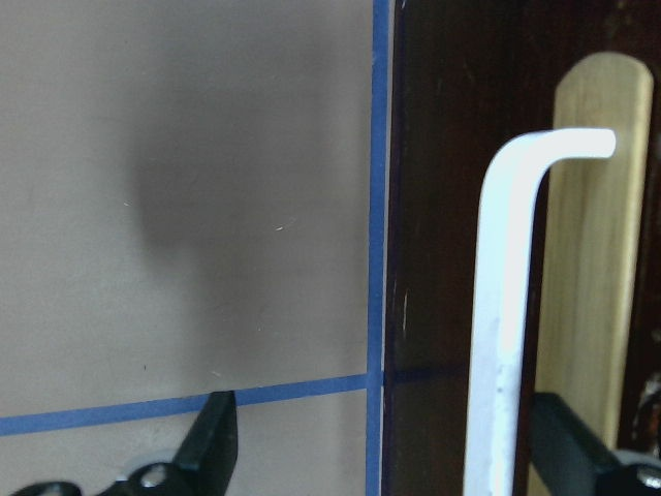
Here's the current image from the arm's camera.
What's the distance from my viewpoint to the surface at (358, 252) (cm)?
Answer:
29.4 centimeters
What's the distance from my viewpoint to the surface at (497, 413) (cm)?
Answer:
13.4 centimeters
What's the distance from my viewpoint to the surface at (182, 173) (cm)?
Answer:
25.8 centimeters
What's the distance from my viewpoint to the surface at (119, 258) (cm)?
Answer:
25.5 centimeters
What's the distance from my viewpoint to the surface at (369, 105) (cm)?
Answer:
28.0 centimeters
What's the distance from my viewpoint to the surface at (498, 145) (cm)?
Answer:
19.3 centimeters
